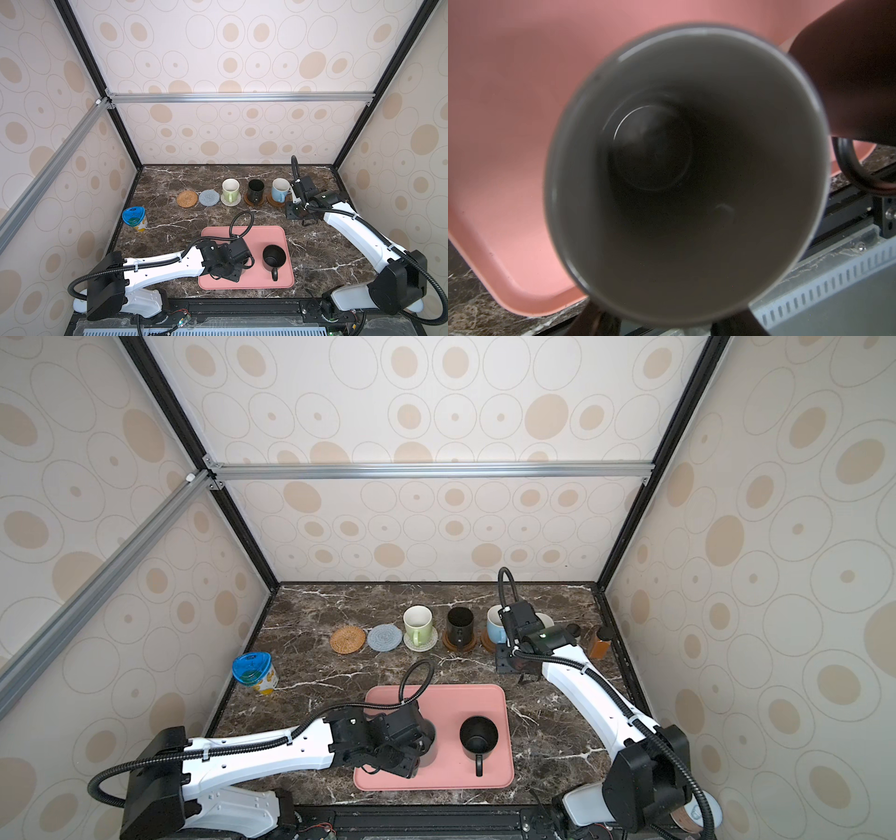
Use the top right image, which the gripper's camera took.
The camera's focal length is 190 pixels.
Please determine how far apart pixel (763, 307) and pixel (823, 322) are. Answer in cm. Looks like 10.4 centimeters.
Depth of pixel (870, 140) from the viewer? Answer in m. I'd say 0.107 meters.
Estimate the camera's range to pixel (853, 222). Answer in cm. Pixel (853, 222) sits about 23.6 centimeters away.
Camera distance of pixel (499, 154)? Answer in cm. Approximately 13.3 centimeters.
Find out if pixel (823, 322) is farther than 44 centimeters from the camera nope
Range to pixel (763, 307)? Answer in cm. Somewhere near 22.5 centimeters.
